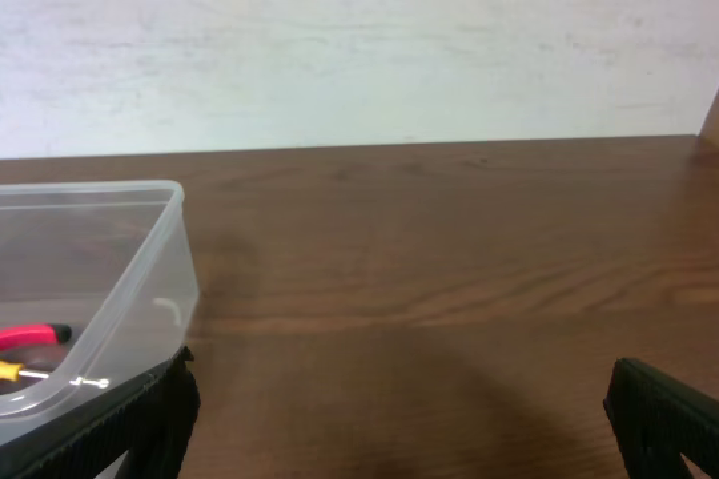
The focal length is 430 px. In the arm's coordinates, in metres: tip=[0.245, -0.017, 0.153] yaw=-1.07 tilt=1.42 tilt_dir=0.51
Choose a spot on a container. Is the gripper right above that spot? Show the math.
Container: pixel (84, 257)
Where the gripper would land: below the image
Offset right in the image: about -0.247 m
Offset up in the image: about 0.207 m
Image right, in the arm's axes = (cos(yaw), sin(yaw)) = (cos(-1.07), sin(-1.07)) = (0.480, -0.877)
Image up, in the arm's axes = (-sin(yaw), cos(yaw)) = (0.877, 0.480)
Move = offset right * image right + offset up * image up = -0.247 * (0.480, -0.877) + 0.207 * (0.877, 0.480) = (0.063, 0.316) m
Target = tip + move = (0.245, -0.017) + (0.063, 0.316) = (0.308, 0.299) m
Length of the move = sqrt(0.063^2 + 0.316^2) = 0.322 m
Lined up (within 0.02 m)? 0.322 >= 0.02, so no
